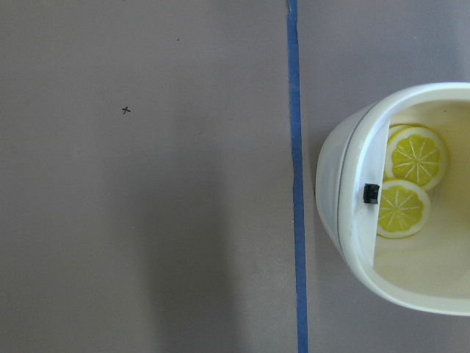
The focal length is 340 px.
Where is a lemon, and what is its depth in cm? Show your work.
Position in the image: (405, 204)
Opposite edges: (401, 237), (407, 181)
Apparent size = √((407 − 401)² + (237 − 181)²) = 56 px
Actual size ≈ 5.6 cm
Distance from the camera = focal length × actual size ÷ apparent size = 340 × 5.6 ÷ 56 = 34.0 cm
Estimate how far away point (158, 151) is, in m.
0.341
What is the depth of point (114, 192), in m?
0.348
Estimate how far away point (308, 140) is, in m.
0.331
